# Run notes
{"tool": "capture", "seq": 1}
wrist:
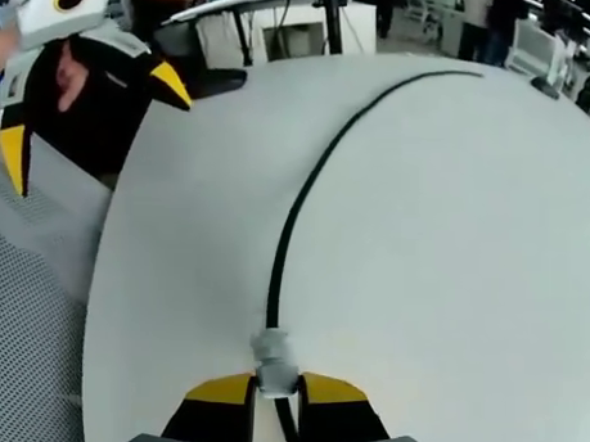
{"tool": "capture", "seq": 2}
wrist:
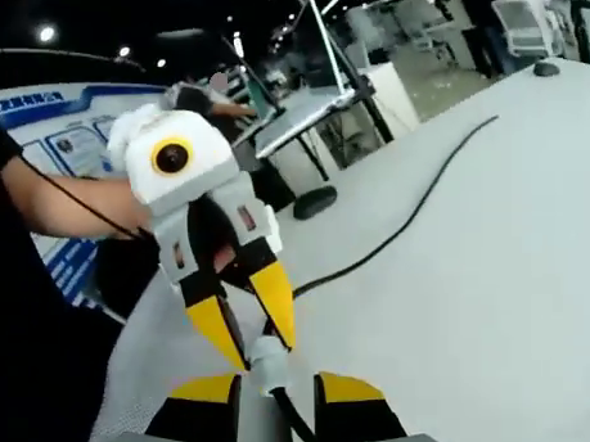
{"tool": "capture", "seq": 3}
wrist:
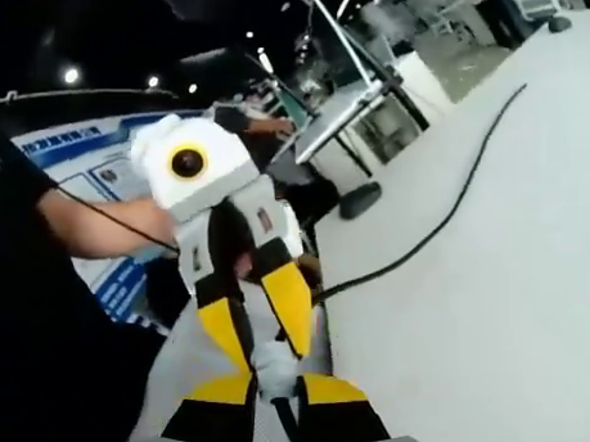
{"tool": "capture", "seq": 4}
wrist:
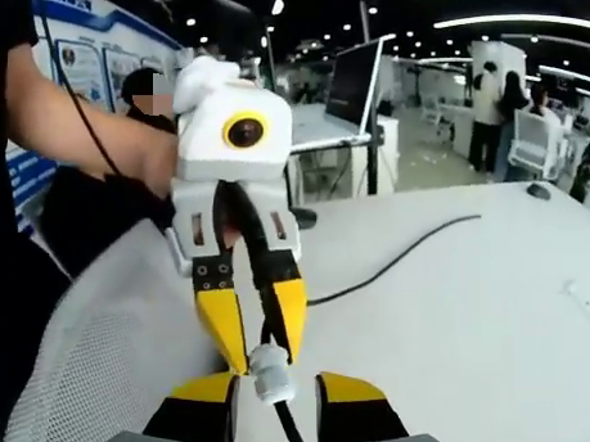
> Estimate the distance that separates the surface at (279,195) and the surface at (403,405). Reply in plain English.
Going straight from the surface at (279,195) to the surface at (403,405) covers 23.8 centimeters.
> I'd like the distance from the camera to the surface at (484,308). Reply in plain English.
The surface at (484,308) lies at roughly 30.8 centimeters from the camera.
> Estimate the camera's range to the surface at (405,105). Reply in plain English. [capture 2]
Relative to the camera, the surface at (405,105) sits at a depth of 178.5 centimeters.
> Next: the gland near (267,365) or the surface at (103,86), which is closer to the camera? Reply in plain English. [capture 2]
Of the two, the gland near (267,365) and the surface at (103,86), the one nearest the camera is the gland near (267,365).
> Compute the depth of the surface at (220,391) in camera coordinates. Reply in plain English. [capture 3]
The surface at (220,391) appears at a camera distance of 8.0 centimeters.
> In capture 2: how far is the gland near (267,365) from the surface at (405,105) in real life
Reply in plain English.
The distance separating the surface at (405,105) and the gland near (267,365) is roughly 209.2 centimeters.
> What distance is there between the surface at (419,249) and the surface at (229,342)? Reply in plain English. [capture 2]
Measured point to point, the surface at (419,249) and the surface at (229,342) are 26.1 centimeters apart.
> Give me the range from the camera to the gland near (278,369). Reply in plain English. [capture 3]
The estimated depth of the gland near (278,369) from the camera is 10.5 centimeters.
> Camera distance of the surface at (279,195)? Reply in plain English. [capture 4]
Measured from the camera, the surface at (279,195) is 19.7 centimeters away.
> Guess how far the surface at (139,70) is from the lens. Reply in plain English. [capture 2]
The camera sees the surface at (139,70) at a depth of 319.2 centimeters.
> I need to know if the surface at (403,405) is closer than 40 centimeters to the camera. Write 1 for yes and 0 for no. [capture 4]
1
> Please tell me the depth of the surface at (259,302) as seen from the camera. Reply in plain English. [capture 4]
Judging by eye, the surface at (259,302) is 37.1 centimeters from the camera.
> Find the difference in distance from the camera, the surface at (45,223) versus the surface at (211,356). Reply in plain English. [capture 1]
Relative to the camera, the surface at (45,223) is deeper than the surface at (211,356) by 3.6 centimeters.
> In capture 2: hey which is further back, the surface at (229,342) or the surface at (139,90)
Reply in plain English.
When the surface at (229,342) and the surface at (139,90) are compared by camera distance, the farther is the surface at (139,90).
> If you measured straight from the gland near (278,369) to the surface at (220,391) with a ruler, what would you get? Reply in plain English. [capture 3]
The surface at (220,391) lies at a distance from the gland near (278,369) of about 3.2 centimeters.
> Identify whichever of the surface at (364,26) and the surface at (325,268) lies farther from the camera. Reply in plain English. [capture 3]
Of the surface at (364,26) and the surface at (325,268), the one with the larger depth is the surface at (364,26).
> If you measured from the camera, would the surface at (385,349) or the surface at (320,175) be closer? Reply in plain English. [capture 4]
Of the surface at (385,349) and the surface at (320,175), the one in front from the camera's view is the surface at (385,349).
